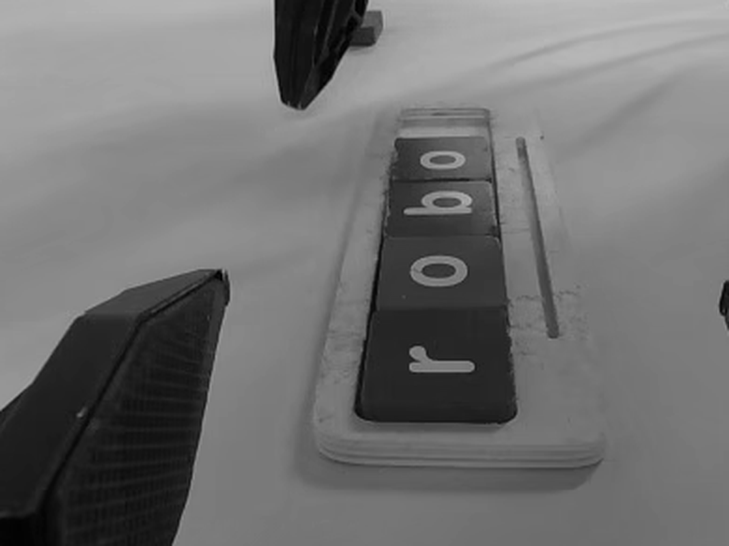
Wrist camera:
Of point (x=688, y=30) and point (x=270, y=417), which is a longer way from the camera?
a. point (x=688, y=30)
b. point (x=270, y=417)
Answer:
a. point (x=688, y=30)
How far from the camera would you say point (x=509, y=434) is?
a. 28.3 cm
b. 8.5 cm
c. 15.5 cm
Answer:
c. 15.5 cm
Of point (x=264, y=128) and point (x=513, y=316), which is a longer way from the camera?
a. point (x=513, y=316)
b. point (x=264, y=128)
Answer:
b. point (x=264, y=128)
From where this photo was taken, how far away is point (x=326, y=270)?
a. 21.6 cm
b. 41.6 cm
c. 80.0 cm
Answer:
a. 21.6 cm
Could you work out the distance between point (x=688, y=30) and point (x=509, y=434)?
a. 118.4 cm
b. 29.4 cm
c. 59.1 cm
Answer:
b. 29.4 cm
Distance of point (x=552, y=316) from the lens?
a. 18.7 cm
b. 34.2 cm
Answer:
a. 18.7 cm
